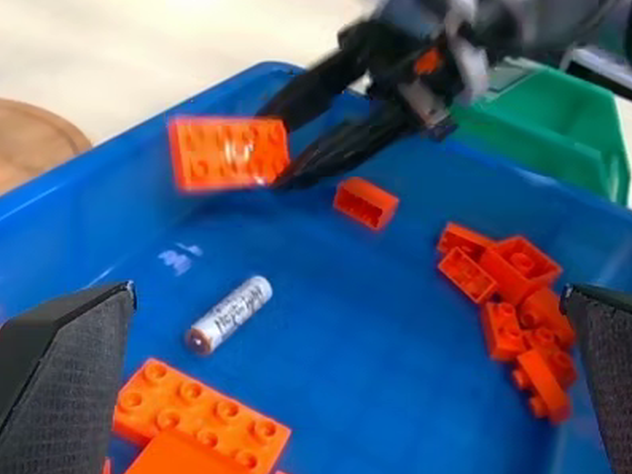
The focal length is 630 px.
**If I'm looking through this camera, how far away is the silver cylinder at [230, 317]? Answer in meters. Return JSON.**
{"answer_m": 0.257}

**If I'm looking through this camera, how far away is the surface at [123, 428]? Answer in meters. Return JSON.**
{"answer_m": 0.209}

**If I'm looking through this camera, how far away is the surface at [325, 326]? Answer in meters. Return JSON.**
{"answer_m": 0.282}

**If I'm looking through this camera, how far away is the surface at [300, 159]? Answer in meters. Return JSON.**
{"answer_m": 0.302}

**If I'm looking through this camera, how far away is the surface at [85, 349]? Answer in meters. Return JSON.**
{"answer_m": 0.080}

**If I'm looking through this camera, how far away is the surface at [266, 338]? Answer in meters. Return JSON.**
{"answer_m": 0.267}

